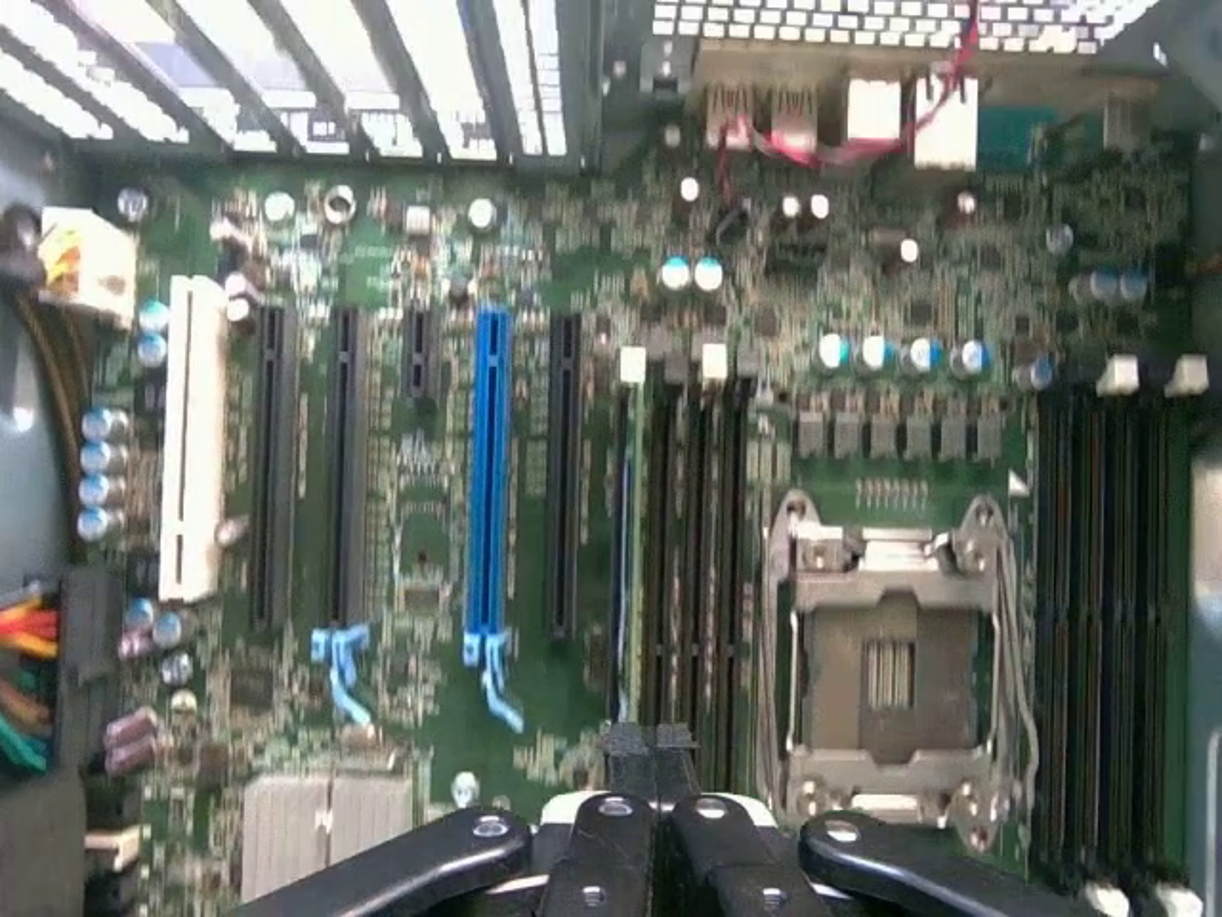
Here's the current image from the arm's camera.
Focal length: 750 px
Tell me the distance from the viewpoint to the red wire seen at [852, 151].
roughly 20.3 cm
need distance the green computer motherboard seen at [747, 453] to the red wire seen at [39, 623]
roughly 19.2 cm
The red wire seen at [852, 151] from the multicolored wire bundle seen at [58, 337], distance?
roughly 22.3 cm
